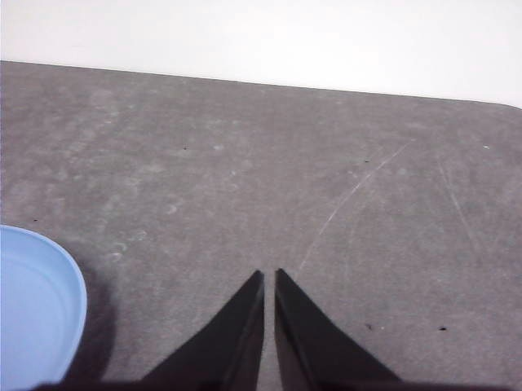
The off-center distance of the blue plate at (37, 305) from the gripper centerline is 150 millimeters to the left.
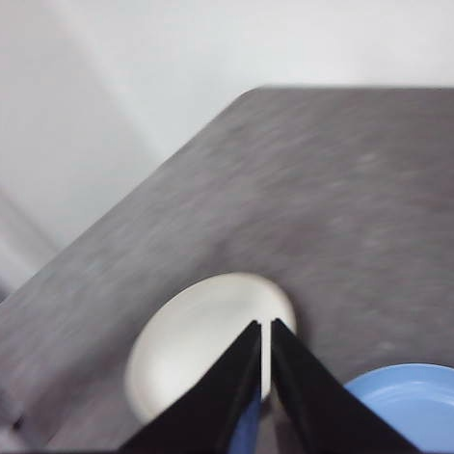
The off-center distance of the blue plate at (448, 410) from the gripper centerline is 155 millimeters to the right.
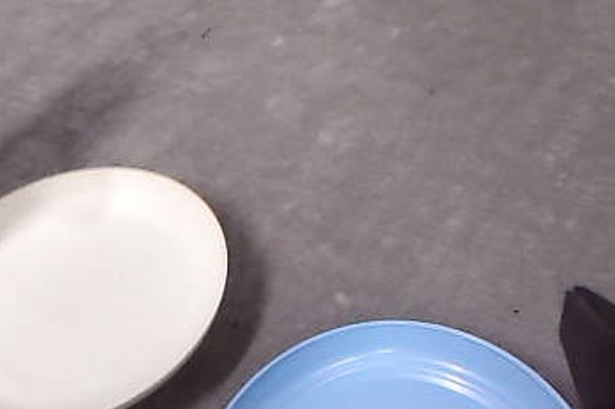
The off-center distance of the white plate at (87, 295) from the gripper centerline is 119 millimeters to the left.
